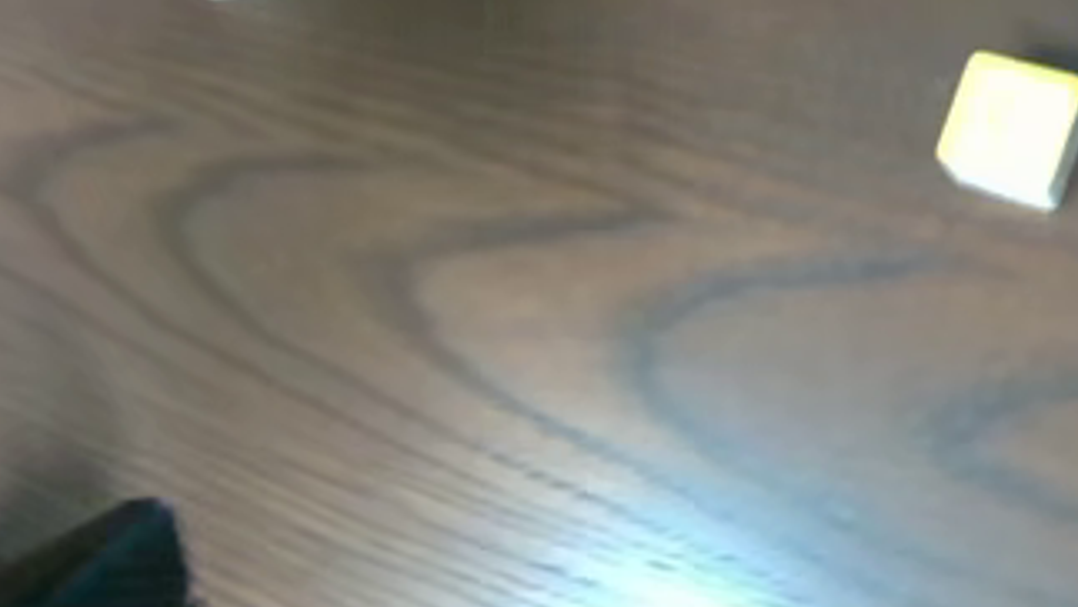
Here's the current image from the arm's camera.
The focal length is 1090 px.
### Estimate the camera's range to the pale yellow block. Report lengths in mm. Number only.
269

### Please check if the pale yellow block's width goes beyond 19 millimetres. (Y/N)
Y

